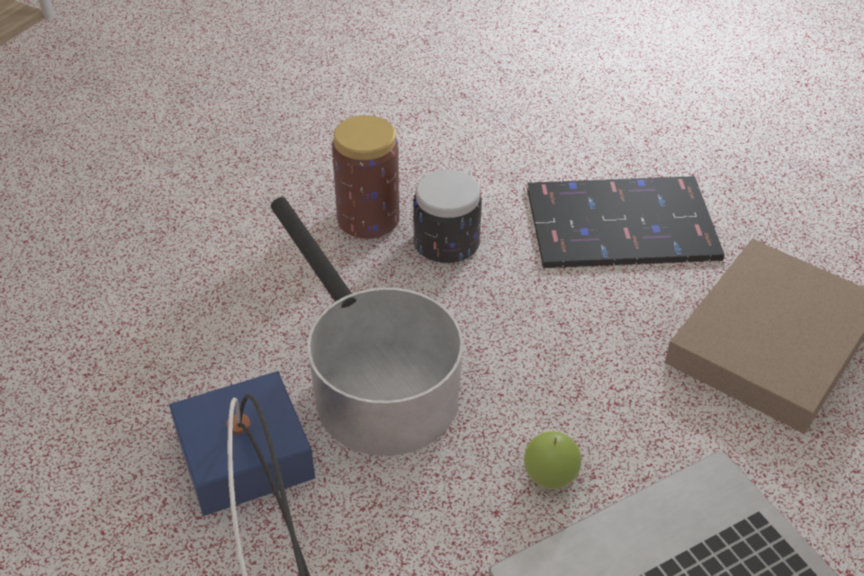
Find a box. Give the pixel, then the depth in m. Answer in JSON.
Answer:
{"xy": [773, 334], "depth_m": 1.267}

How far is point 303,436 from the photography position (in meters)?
1.136

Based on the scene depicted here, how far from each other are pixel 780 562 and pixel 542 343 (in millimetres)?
375

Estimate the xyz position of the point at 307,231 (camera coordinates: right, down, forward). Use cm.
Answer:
(-14.8, -6.7, 128.0)

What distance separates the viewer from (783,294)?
1.314 metres

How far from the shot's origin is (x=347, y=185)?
1.374 meters

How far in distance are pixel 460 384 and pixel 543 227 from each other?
0.950 ft

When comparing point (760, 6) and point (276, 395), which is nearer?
point (276, 395)

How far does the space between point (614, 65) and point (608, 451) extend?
77.3 centimetres

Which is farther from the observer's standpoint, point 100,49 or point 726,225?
point 100,49

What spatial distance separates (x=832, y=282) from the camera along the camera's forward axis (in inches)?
52.36

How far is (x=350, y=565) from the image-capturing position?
3.576ft

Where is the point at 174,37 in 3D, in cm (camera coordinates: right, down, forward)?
(-42.8, -41.6, 178.7)

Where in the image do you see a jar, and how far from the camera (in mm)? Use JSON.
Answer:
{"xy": [366, 176], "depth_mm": 1356}

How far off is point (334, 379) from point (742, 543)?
0.484 m

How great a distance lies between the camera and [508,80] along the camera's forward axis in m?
1.704

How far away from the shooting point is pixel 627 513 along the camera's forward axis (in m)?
1.122

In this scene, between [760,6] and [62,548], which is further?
[760,6]

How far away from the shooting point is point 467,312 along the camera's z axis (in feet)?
4.404
